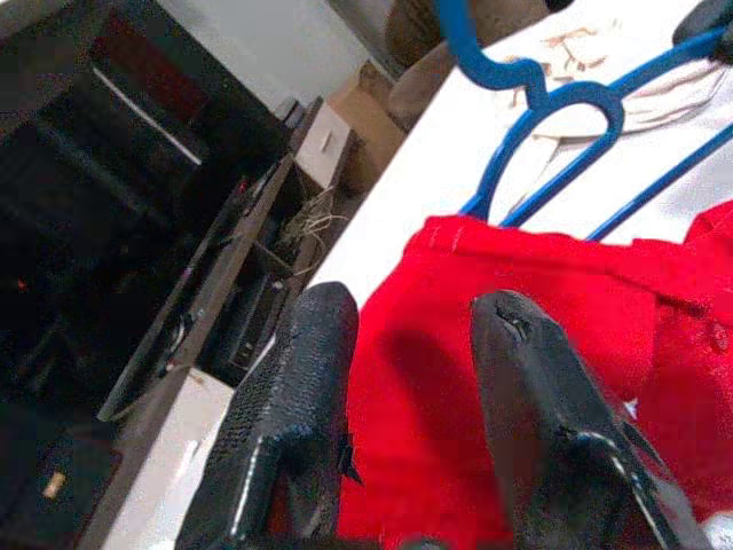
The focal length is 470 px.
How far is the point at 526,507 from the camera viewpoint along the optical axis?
0.07 meters

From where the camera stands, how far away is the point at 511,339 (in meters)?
0.07

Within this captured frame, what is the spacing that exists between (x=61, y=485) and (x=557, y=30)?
1219 millimetres

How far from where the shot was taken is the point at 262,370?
0.221 feet

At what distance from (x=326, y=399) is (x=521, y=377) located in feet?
0.09

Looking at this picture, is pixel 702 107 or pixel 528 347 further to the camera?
pixel 702 107

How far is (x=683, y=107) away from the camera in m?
0.39

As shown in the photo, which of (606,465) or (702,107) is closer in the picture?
(606,465)

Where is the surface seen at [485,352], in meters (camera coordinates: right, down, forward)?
(0.021, 0.014, 0.087)

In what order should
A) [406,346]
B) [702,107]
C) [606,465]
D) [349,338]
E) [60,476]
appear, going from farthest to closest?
[60,476]
[702,107]
[406,346]
[349,338]
[606,465]

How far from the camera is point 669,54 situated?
0.17 meters

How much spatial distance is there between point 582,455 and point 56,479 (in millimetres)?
1238

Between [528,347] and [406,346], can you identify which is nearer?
[528,347]

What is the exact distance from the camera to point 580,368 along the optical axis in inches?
2.67

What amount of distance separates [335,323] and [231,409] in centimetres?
2.2

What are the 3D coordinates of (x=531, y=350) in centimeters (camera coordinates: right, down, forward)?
(2.4, 1.1, 7.1)

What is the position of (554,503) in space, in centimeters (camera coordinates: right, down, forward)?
(2.5, 3.1, 6.3)

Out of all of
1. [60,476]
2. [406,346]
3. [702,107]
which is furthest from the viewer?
[60,476]

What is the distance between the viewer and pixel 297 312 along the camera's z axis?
0.267ft

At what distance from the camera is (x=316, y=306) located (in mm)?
81

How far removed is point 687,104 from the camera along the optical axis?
387 mm

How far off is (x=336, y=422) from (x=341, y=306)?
0.03 m

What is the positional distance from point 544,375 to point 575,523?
19mm
